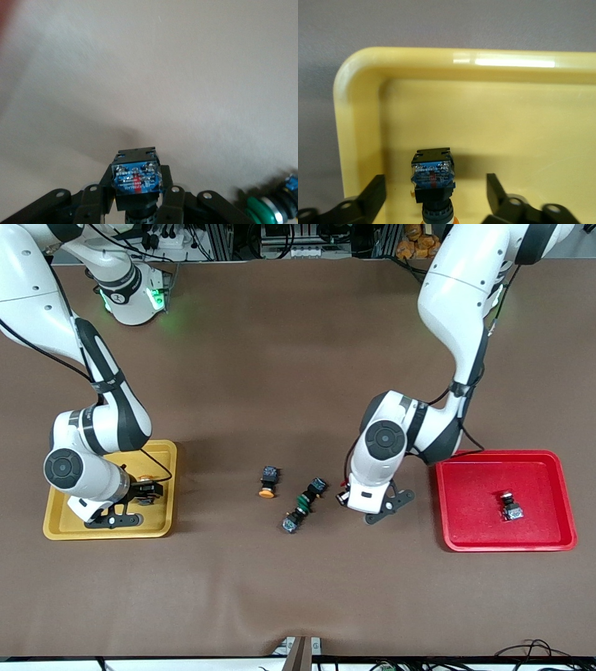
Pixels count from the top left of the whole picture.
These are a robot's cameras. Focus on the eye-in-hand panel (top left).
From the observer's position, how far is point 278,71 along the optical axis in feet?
0.637

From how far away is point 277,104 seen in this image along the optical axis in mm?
198

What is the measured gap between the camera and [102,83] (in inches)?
7.47

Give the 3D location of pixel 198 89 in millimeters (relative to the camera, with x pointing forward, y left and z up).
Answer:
(194, -52, 26)

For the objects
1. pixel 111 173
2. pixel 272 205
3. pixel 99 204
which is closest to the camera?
pixel 99 204

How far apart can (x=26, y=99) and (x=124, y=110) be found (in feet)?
0.341

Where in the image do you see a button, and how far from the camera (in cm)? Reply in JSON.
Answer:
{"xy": [136, 177], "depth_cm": 12.8}

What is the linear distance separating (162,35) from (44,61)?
12.4cm

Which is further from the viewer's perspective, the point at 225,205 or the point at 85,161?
the point at 85,161

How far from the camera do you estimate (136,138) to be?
0.197 meters

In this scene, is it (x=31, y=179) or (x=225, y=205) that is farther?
(x=31, y=179)

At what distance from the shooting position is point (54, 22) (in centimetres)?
18.2

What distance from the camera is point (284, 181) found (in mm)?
207

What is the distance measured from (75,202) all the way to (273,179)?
8.48 inches

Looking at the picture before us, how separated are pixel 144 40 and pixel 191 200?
154mm

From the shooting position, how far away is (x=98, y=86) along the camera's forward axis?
0.190 m

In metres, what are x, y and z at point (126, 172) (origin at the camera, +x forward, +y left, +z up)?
(0.128, 0.017, -0.041)

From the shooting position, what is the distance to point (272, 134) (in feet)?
0.664
